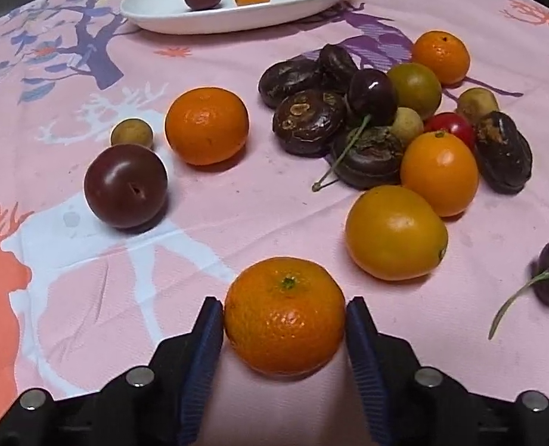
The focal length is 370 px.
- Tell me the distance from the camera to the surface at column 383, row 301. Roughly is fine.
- The depth is 14 cm.
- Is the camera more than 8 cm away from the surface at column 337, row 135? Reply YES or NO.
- YES
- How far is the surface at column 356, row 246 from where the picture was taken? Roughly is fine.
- The depth is 14 cm.
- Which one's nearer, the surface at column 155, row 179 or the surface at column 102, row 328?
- The surface at column 102, row 328 is nearer.
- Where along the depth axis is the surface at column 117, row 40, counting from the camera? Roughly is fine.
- 31 cm.
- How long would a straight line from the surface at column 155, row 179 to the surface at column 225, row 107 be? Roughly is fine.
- They're about 5 cm apart.
